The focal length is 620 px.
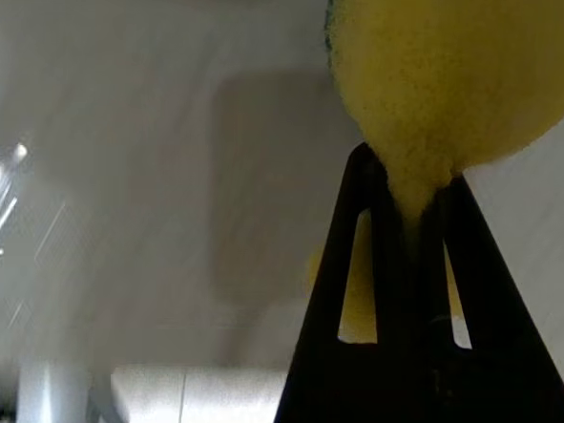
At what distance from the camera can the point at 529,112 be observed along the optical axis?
0.342ft

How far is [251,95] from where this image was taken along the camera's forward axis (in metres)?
0.14

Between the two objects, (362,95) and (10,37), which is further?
(10,37)

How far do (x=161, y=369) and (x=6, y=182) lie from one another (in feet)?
0.19

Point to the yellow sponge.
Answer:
(460,20)

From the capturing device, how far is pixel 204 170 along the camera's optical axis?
14.5 cm

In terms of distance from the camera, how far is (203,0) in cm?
13.4

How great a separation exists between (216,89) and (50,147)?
1.49 inches

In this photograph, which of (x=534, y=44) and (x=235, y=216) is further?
(x=235, y=216)

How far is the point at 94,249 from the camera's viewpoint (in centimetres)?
14.7

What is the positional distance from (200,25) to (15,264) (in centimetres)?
6.8

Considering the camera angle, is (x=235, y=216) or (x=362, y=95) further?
(x=235, y=216)

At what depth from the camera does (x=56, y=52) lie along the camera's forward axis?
0.13 meters

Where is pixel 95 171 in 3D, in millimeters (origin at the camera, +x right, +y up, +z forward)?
(-41, 9, 141)

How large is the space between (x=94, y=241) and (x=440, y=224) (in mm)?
82

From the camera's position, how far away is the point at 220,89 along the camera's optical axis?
140 millimetres

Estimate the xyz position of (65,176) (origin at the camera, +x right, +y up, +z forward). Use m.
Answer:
(-0.047, 0.008, 0.141)

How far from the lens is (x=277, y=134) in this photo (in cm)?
14.5
